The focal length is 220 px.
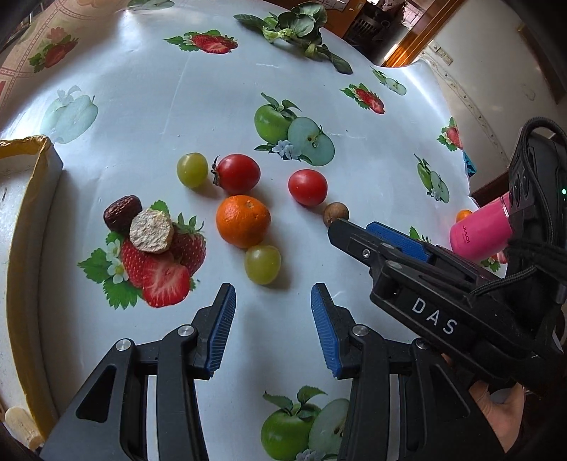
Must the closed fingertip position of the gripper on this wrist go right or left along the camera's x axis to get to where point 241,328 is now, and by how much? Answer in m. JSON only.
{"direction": "left", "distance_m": 0.020}

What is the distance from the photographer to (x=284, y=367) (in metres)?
0.128

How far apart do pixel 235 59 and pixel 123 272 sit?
254mm

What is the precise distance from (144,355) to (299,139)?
213mm

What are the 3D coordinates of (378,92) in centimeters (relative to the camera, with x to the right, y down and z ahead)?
(19.7, -26.1, 31.1)

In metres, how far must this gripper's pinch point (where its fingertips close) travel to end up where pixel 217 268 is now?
0.040

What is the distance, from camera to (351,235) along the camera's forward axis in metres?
0.129

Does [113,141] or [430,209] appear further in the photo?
[430,209]

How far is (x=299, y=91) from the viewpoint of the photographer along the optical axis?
0.225 meters

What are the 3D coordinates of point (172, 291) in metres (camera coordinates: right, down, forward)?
(-0.065, 0.038, 0.127)

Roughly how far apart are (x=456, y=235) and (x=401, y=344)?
26.5 cm

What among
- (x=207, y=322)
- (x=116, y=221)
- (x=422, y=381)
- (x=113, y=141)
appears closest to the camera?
(x=422, y=381)

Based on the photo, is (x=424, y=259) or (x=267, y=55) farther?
(x=267, y=55)

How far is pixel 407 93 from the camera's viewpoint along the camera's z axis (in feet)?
1.162

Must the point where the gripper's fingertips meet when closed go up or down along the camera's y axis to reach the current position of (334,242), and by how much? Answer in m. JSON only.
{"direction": "up", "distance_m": 0.028}

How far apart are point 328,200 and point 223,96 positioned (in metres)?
0.146

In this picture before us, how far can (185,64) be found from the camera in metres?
0.173

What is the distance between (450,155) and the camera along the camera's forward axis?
324 mm

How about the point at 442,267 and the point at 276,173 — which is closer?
the point at 442,267

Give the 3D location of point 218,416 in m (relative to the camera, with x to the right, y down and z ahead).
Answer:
(-0.035, 0.118, 0.101)

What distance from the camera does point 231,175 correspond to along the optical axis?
5.81 inches

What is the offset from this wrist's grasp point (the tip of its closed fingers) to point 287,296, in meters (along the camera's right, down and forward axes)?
(0.010, 0.010, 0.018)

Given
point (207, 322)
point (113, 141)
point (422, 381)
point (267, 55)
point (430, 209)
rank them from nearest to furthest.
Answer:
point (422, 381) < point (207, 322) < point (113, 141) < point (267, 55) < point (430, 209)

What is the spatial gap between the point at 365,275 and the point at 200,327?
144 mm

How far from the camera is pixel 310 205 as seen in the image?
0.177 metres

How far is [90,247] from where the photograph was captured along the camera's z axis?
11.4 cm

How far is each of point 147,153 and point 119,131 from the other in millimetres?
41
